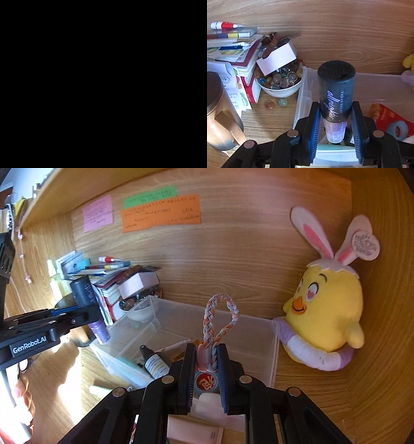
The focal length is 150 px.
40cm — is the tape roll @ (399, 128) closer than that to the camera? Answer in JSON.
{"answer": true}

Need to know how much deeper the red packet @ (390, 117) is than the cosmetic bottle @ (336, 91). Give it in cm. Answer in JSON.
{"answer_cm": 14.5}

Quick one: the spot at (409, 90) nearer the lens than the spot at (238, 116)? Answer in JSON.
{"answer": false}

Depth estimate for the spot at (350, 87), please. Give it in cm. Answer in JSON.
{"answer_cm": 9.3}

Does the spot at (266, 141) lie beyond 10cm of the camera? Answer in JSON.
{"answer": true}

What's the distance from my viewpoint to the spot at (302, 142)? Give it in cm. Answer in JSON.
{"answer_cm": 8.0}

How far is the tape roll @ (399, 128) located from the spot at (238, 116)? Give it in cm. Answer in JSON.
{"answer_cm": 28.7}

